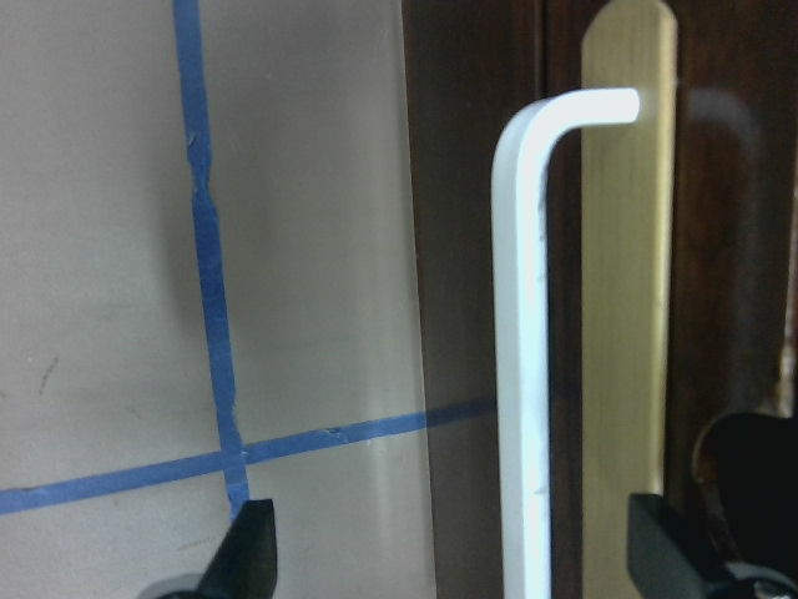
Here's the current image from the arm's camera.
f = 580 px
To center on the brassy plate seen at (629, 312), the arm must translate right.
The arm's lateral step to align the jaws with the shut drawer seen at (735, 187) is 5 cm right.
